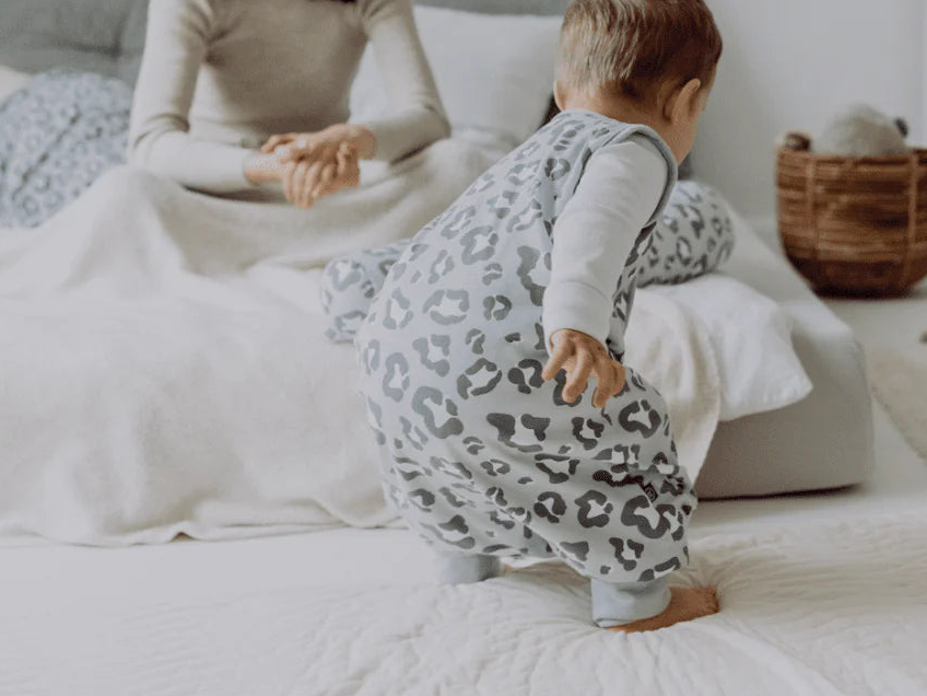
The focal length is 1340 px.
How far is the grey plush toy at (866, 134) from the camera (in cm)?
271.7
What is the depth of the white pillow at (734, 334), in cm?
163.3
